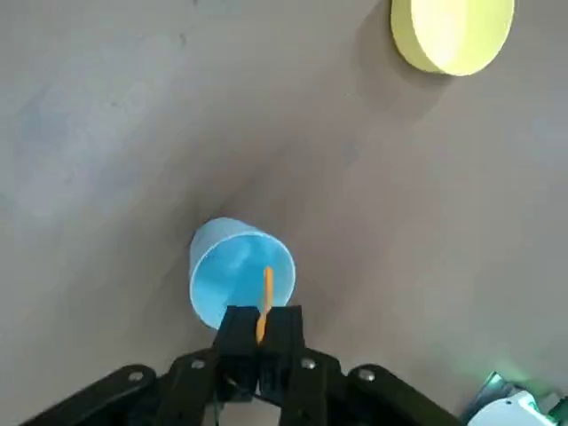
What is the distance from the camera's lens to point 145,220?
289 mm

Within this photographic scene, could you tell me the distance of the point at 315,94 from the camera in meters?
0.32

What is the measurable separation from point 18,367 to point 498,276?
541 millimetres

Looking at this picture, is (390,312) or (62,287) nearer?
(62,287)

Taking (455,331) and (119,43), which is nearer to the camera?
(119,43)

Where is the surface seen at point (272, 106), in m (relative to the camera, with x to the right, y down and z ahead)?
(-0.012, -0.099, 0.307)

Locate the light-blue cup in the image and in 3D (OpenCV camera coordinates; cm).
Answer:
[235,277], at (-4.7, 5.5, 31.4)

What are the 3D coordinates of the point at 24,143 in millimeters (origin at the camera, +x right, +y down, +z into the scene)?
(-192, -54, 249)

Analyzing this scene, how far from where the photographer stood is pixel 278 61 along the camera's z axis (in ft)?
0.99

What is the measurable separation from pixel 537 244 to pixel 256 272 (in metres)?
0.42

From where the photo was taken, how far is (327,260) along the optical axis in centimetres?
36.1

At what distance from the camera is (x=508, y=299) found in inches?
18.92

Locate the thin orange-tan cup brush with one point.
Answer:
[266, 297]

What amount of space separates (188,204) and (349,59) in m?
0.20

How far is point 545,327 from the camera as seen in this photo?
1.724 feet

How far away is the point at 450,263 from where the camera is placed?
425 millimetres

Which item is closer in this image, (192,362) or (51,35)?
(192,362)

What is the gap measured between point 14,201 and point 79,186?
44mm

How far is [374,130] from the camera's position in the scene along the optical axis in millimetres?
349
